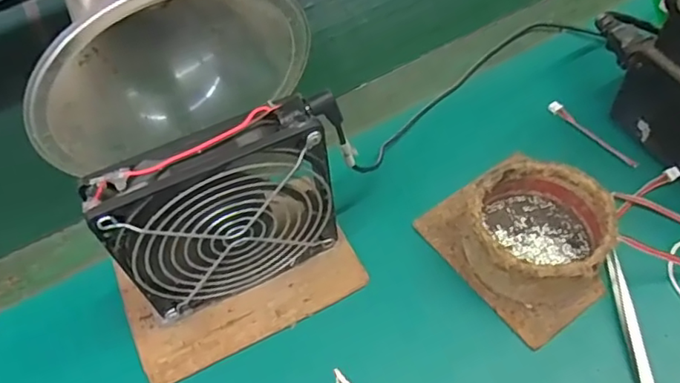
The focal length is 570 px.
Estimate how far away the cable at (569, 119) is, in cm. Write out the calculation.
Opposite edges: (549, 103), (637, 166)
Actual size ≈ 7.9 cm
Size in the image = √((637 - 549)² + (166 - 103)²) = 108 px
Depth = focal length · actual size / size in the image = 570 · 7.9 / 108 = 41.7 cm
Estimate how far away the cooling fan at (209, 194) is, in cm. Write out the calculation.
Opposite edges: (86, 221), (342, 119)
Actual size ≈ 15.6 cm
Size in the image = √((342 - 86)² + (221 - 119)²) = 276 px
Depth = focal length · actual size / size in the image = 570 · 15.6 / 276 = 32.2 cm
